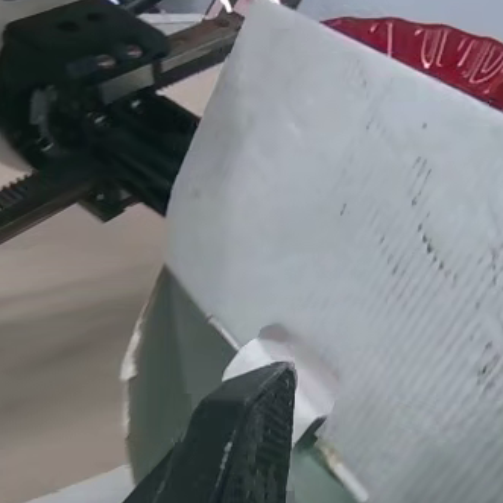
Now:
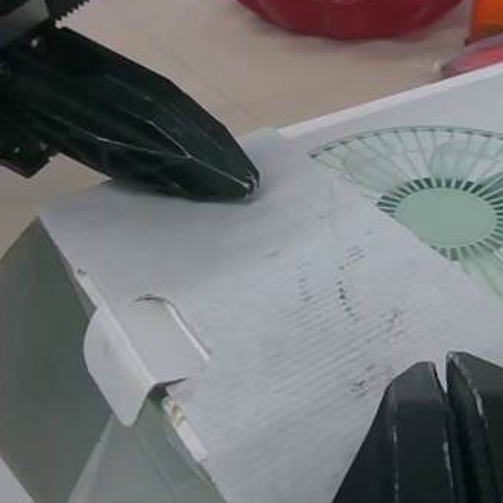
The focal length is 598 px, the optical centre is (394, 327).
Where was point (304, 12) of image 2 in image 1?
hidden
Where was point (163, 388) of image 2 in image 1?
moved
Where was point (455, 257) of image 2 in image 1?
moved
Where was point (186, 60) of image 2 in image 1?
hidden
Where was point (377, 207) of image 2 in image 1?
moved
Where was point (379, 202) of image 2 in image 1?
moved
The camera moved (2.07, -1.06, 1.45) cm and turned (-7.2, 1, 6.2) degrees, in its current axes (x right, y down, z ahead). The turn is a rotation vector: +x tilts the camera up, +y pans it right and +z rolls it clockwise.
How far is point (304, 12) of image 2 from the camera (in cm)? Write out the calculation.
In image 1: hidden, so can't triangulate
Estimated depth ≈ 50.5 cm
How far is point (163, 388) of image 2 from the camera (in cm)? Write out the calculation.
In image 1: it moved, so can't triangulate
Estimated depth ≈ 12.5 cm
